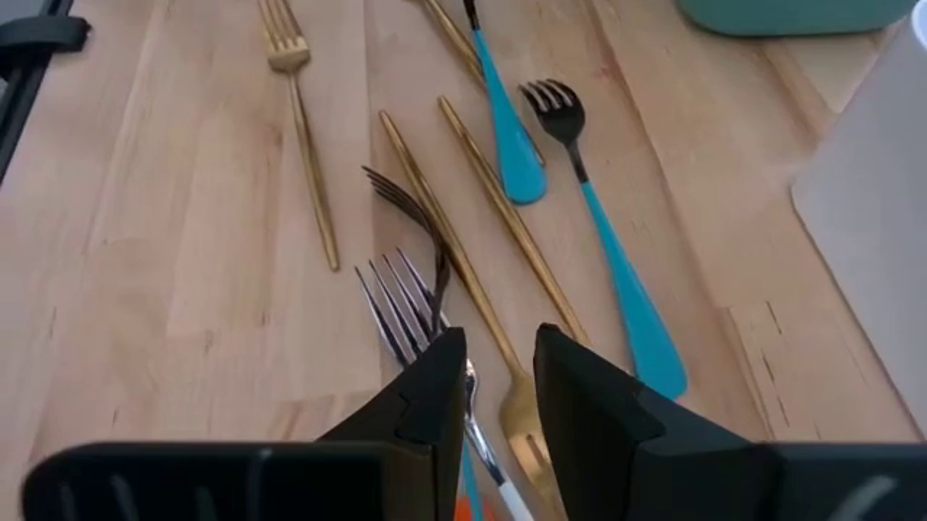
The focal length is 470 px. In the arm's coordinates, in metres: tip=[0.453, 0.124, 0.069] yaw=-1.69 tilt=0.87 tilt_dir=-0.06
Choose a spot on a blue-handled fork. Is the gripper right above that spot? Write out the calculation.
Blue-handled fork: pixel (601, 238)
Spot straight below the gripper: (504, 410)
Gap right in the image: about 0.046 m
Gap up in the image: about 0.073 m
Image right, in the arm's axes = (cos(yaw), sin(yaw)) = (cos(-1.69), sin(-1.69)) = (-0.119, -0.993)
Image up, in the arm's axes = (-sin(yaw), cos(yaw)) = (0.993, -0.119)
Move = gap right * image right + gap up * image up = 0.046 * (-0.119, -0.993) + 0.073 * (0.993, -0.119) = (0.067, -0.054) m
Target = tip + move = (0.453, 0.124) + (0.067, -0.054) = (0.520, 0.070) m
Length of the move = sqrt(0.067^2 + (-0.054)^2) = 0.086 m
Lined up (within 0.02 m)? 0.086 >= 0.02, so no
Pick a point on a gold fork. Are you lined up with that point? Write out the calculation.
Gold fork: pixel (301, 107)
Spot straight below the gripper: (504, 410)
Gap right in the image: about -0.102 m
Gap up in the image: about 0.160 m
Image right, in the arm's axes = (cos(yaw), sin(yaw)) = (cos(-1.69), sin(-1.69)) = (-0.119, -0.993)
Image up, in the arm's axes = (-sin(yaw), cos(yaw)) = (0.993, -0.119)
Move = gap right * image right + gap up * image up = -0.102 * (-0.119, -0.993) + 0.160 * (0.993, -0.119) = (0.171, 0.082) m
Target = tip + move = (0.453, 0.124) + (0.171, 0.082) = (0.624, 0.206) m
Length of the move = sqrt(0.171^2 + 0.082^2) = 0.190 m
Lined up (within 0.02 m)? 0.190 >= 0.02, so no
